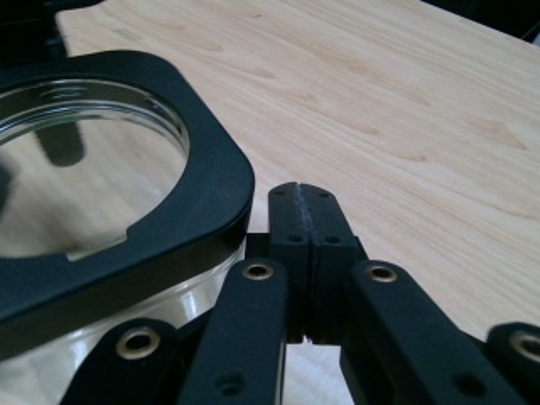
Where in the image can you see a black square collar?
[206,210]

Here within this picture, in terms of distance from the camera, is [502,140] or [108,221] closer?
[108,221]

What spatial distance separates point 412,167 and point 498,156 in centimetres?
6.4

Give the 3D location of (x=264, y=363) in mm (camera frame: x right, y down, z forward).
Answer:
(-1, 22, 51)

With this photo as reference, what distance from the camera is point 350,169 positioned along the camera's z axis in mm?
206

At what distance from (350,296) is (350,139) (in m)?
0.165

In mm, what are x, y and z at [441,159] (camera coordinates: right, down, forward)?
(103, -26, 221)

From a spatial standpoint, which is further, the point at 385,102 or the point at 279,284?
the point at 385,102

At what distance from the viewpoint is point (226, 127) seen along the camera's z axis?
0.713 ft

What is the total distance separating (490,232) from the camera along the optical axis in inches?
7.42

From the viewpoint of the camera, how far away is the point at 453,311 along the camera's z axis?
0.157 meters

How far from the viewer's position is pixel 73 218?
166mm

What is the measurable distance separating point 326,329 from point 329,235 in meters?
0.021

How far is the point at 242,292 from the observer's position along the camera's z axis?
6.6cm

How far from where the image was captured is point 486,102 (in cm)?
27.0

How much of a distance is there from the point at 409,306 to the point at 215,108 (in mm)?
190

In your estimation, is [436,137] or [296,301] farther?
[436,137]

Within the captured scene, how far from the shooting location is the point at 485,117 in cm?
25.7
